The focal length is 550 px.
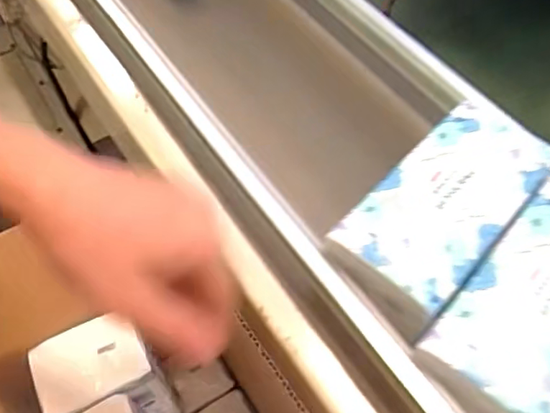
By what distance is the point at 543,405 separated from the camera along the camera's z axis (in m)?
0.31

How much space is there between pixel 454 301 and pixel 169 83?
30.4 centimetres

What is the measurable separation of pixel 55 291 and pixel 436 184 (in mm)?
312

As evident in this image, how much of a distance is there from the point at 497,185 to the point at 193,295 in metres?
0.24

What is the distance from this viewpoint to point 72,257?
0.800ft

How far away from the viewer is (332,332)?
40.6 cm

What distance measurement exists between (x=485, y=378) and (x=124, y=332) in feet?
0.94

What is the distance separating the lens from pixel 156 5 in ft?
1.96

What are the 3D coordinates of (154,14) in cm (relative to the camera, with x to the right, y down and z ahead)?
(-12.9, -20.6, 59.7)

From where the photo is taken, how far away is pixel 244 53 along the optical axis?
58.8cm

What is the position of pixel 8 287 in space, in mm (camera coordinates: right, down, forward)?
(-215, 65, 448)

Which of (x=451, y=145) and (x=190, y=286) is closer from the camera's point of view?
(x=190, y=286)

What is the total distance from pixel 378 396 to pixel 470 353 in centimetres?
8.4

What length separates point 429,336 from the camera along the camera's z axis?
34.1 centimetres

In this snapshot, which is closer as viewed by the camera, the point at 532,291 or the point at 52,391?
the point at 532,291

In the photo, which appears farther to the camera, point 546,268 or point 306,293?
point 306,293

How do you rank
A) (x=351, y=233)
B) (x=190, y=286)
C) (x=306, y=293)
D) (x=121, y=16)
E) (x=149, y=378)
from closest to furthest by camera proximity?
(x=190, y=286) → (x=351, y=233) → (x=306, y=293) → (x=149, y=378) → (x=121, y=16)

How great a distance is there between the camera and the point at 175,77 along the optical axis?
0.49 metres

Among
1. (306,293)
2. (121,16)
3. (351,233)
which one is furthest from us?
(121,16)

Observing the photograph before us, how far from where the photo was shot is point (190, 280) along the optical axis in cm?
26.6

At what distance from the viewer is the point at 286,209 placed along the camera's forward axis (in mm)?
418

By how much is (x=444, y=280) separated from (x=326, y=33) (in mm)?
308

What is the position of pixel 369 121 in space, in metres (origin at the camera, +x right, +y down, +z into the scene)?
(0.088, -0.079, 0.514)
